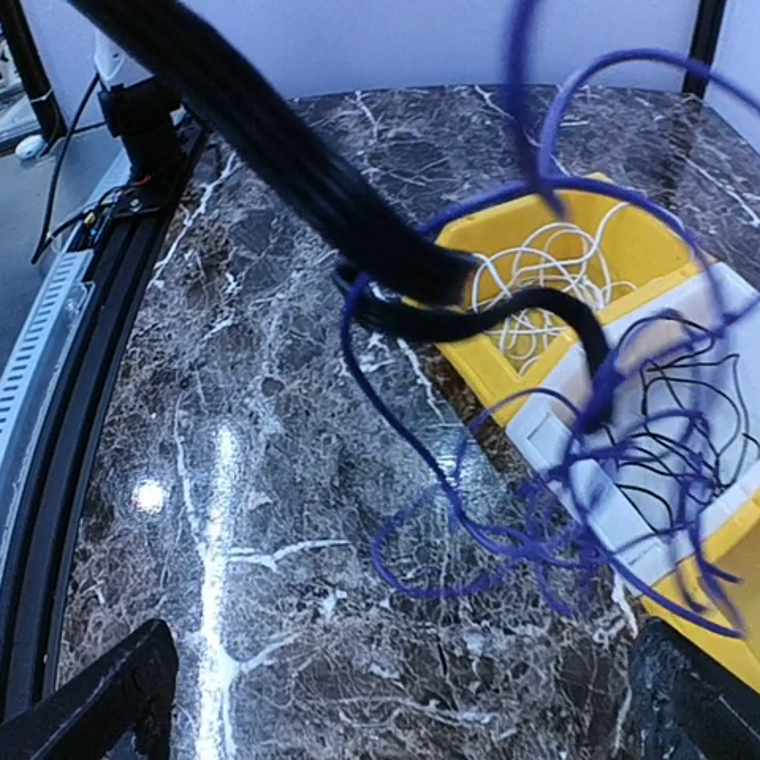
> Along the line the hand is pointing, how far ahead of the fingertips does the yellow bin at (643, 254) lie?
Around 29.8 centimetres to go.
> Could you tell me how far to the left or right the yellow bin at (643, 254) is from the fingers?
About 17.1 centimetres right.
